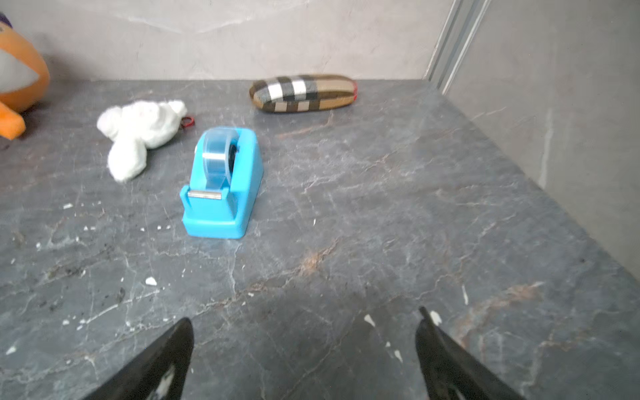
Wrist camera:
Prompt: Straight-line distance, gripper fingertips to the blue tape dispenser? [mm]
Response: 115 mm.

